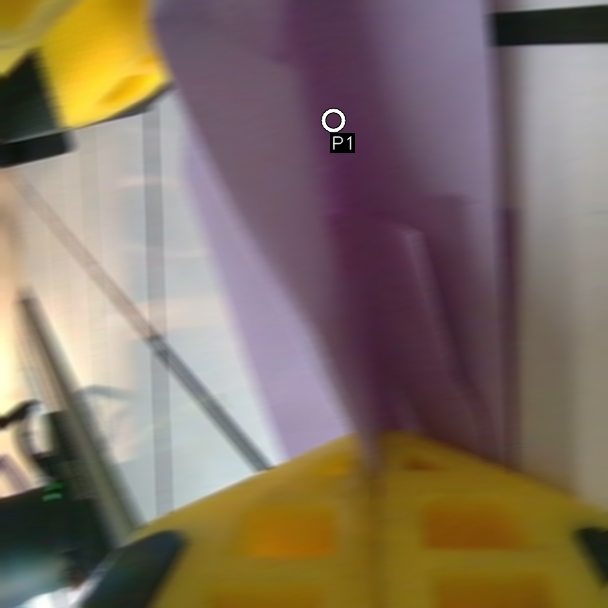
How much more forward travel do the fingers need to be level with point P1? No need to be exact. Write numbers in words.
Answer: One inch
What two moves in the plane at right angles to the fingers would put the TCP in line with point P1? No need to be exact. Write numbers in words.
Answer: Left by zero inches and up by two inches
